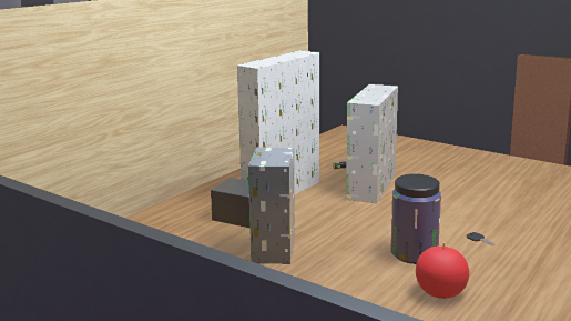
Operator: Does the spot at (406, 310) appear closer to the camera than the box near (282, 111) in this picture? Return JSON.
Robot: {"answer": true}
Operator: Is it the spot at (111, 294) or the spot at (88, 192) that's closer to the camera? Return JSON.
Robot: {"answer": "spot at (111, 294)"}
Operator: Looking at this photo, what's the depth of the spot at (274, 230) in centimetres? Return JSON.
Robot: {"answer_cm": 105}
